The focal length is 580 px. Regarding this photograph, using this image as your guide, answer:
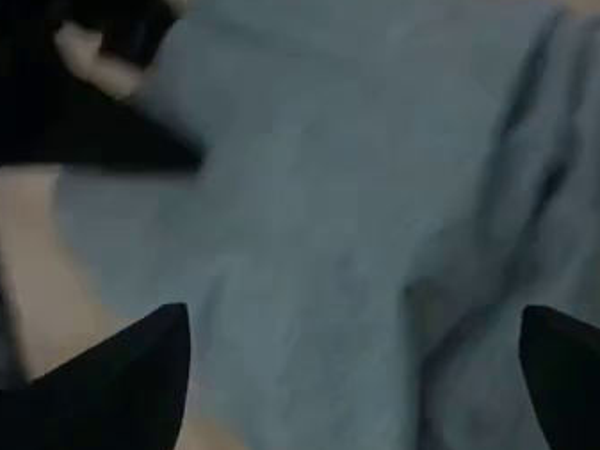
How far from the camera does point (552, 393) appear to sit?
93mm

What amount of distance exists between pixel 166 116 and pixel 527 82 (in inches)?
5.40

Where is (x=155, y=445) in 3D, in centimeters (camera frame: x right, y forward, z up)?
(-2.2, 8.7, -3.4)

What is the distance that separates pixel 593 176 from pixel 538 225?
0.021 metres

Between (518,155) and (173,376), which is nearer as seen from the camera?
(173,376)

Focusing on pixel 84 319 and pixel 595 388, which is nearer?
pixel 595 388

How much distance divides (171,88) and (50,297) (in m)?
0.236

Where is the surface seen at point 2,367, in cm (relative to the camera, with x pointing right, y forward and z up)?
(-21.3, 41.2, -10.2)

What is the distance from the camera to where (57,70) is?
198 mm

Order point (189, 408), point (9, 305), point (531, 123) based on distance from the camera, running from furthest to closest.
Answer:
point (9, 305) → point (189, 408) → point (531, 123)

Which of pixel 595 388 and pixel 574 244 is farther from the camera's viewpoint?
pixel 574 244

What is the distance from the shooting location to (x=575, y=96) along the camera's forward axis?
6.56 inches

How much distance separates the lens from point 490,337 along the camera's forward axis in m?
0.189

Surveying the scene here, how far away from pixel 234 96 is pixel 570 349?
165 mm

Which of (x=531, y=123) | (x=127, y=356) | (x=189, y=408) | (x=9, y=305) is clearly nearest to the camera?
(x=127, y=356)

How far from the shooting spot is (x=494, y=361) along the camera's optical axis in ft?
0.616

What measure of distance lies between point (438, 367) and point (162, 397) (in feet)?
0.410

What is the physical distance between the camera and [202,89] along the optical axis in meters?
0.228

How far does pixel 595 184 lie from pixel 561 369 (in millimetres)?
94

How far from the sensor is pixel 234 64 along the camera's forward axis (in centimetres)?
22.6

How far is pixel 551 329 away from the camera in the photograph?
9.4cm

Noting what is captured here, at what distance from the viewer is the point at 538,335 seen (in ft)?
0.323

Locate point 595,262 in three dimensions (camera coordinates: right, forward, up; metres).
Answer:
(0.088, 0.171, -0.011)
